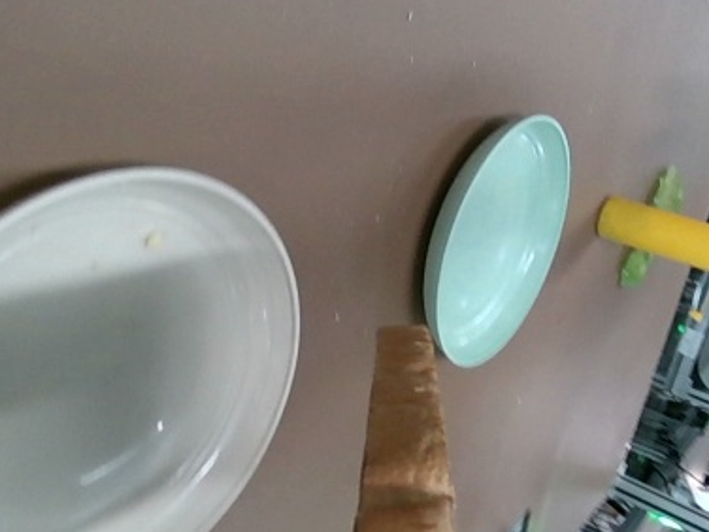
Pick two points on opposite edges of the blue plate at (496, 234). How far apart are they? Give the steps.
True span: about 19.8 cm
Edge pixels: (454, 361), (536, 116)
Span in the image = sqrt((536 - 454)^2 + (361 - 116)^2) = 258 px
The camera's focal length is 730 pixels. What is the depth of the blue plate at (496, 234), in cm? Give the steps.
Distance from the camera = focal length * true span / span in the image = 730 * 19.8 / 258 = 56.0 cm
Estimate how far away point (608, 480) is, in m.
1.585
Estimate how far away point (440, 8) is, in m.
0.429
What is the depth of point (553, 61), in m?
0.586
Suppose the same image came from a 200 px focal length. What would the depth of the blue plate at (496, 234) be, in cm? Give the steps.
Distance from the camera = focal length * true span / span in the image = 200 * 19.8 / 258 = 15.3 cm
